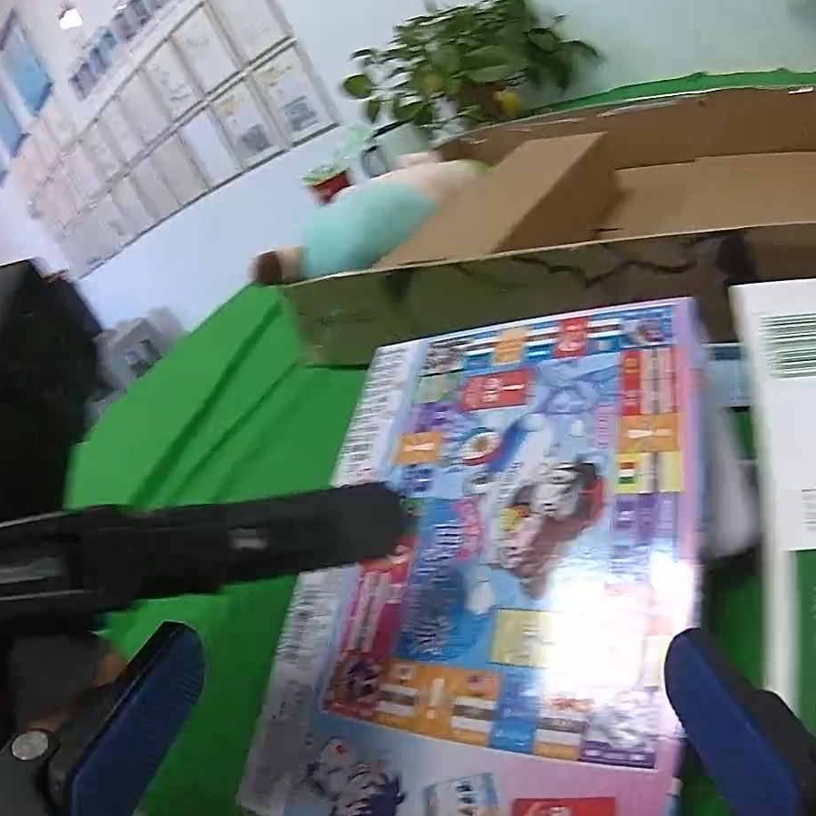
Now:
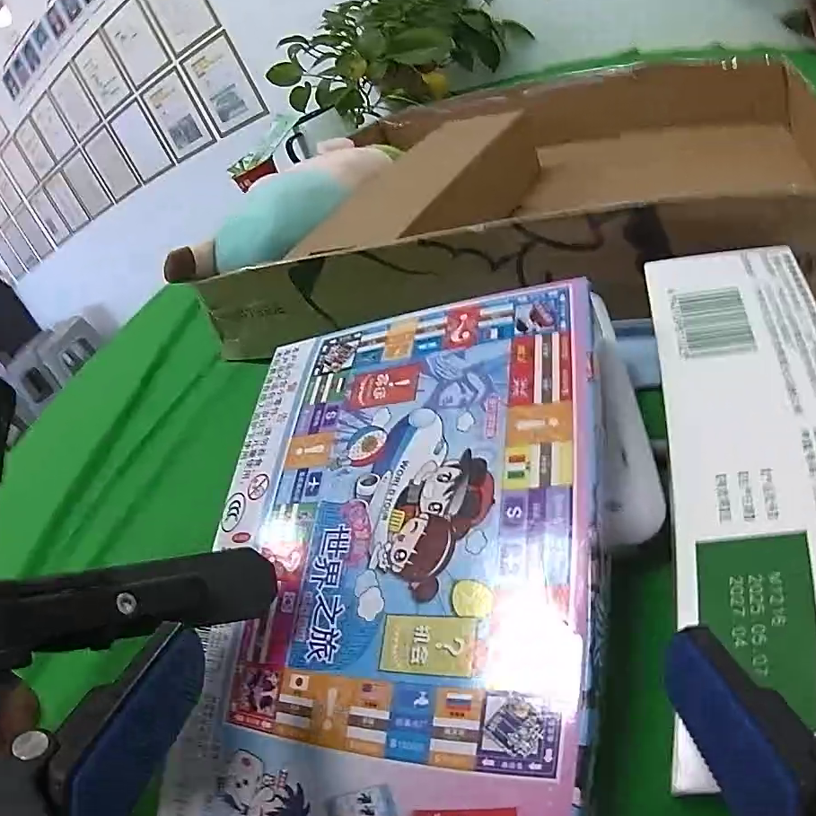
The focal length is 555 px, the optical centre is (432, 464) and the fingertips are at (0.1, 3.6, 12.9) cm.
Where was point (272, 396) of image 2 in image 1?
[376, 394]
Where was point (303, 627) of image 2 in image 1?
[410, 619]
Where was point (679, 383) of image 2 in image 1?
[768, 403]
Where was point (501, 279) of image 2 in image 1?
[595, 296]
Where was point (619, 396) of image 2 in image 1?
[715, 413]
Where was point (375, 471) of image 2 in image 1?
[487, 471]
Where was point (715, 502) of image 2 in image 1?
[802, 514]
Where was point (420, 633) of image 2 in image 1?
[530, 627]
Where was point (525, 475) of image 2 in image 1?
[635, 481]
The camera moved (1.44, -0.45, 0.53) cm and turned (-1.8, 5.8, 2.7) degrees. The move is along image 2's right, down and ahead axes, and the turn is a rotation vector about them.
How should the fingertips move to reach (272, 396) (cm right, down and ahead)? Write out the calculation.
Same point in image 1: (376, 394)
Lens distortion: too large to triangulate
Depth by eye ≈ 19.4 cm
Right of the camera ≈ -5.8 cm
Down from the camera ≈ -2.4 cm
Offset = (right, down, depth) - fingertips = (-5.8, -2.4, 19.4) - (0.1, 3.6, 12.9) = (-5.9, -6.0, 6.5) cm
Between the fingers? no
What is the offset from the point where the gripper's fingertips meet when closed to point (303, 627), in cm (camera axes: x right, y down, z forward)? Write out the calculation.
Same point in image 1: (410, 619)
Lens distortion: too large to triangulate
Depth by eye ≈ 14.3 cm
Right of the camera ≈ -3.5 cm
Down from the camera ≈ 4.4 cm
Offset = (right, down, depth) - fingertips = (-3.5, 4.4, 14.3) - (0.1, 3.6, 12.9) = (-3.6, 0.8, 1.4) cm
Between the fingers? maybe
